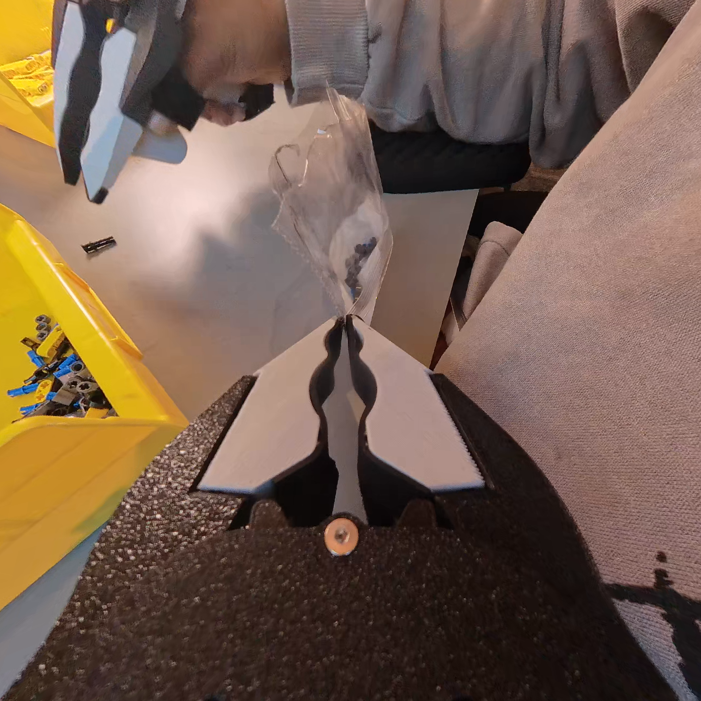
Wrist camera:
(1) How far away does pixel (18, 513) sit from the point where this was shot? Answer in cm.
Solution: 10.1 centimeters
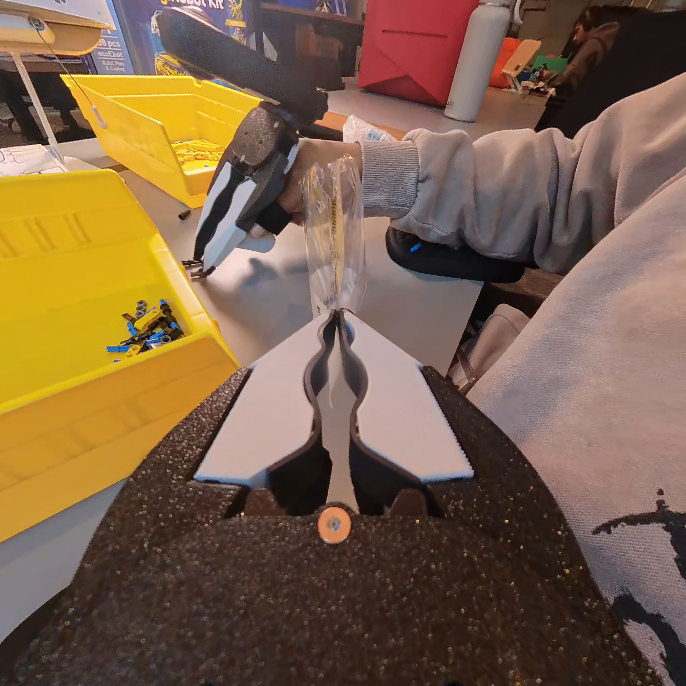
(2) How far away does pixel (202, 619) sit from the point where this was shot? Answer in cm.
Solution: 4.1 centimeters
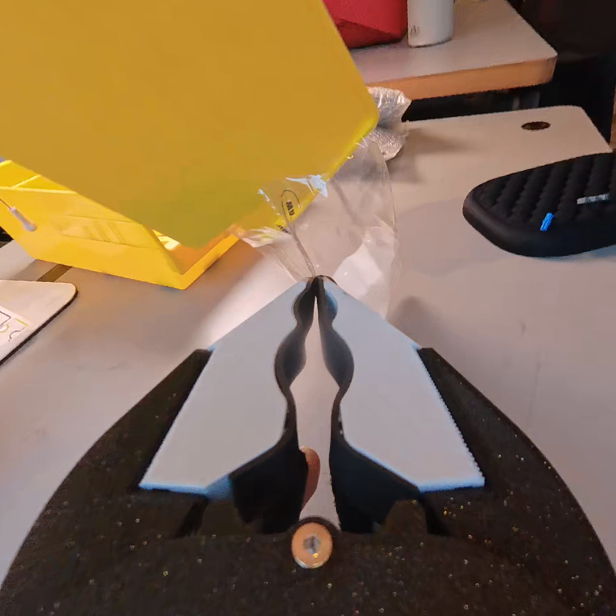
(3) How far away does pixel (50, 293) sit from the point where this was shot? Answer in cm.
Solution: 38.7 centimeters
